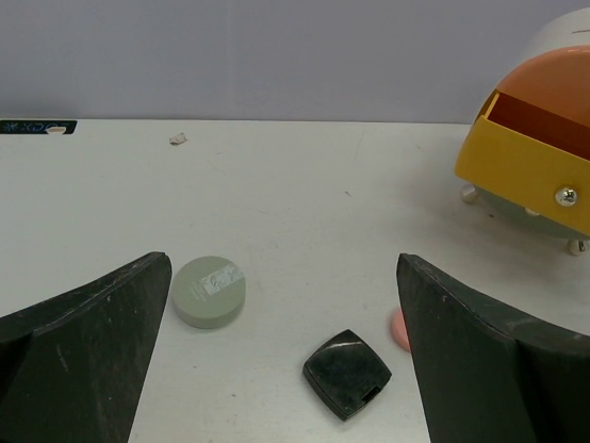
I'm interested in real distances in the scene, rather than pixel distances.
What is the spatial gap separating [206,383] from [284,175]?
0.31 metres

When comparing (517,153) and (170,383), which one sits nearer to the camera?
(170,383)

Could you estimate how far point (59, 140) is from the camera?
602 mm

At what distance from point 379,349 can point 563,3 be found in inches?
21.87

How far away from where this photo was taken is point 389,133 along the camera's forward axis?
27.25 inches

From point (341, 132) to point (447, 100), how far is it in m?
0.19

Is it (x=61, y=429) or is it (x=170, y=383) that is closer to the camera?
(x=61, y=429)

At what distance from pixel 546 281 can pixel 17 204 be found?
668 mm

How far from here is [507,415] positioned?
7.2 cm

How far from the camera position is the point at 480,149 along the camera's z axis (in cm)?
44.9

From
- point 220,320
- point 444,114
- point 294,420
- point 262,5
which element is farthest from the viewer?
point 444,114

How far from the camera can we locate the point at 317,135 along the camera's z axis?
0.67m

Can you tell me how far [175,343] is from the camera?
42.1 centimetres

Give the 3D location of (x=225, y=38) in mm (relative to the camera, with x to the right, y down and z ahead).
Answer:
(-96, -252, 572)

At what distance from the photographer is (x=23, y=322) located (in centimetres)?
8.5

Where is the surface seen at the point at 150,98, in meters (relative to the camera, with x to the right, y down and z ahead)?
(-0.218, -0.186, 0.629)

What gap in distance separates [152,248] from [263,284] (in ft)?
0.46

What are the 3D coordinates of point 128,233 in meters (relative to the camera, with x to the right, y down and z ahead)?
(-0.201, 0.015, 0.504)

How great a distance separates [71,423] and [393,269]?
1.484ft

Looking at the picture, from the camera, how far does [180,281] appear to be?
43.5cm

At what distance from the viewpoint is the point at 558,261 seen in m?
0.54

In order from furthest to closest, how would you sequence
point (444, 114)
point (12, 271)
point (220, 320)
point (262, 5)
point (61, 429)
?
1. point (444, 114)
2. point (262, 5)
3. point (12, 271)
4. point (220, 320)
5. point (61, 429)

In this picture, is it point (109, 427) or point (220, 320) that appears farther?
point (220, 320)
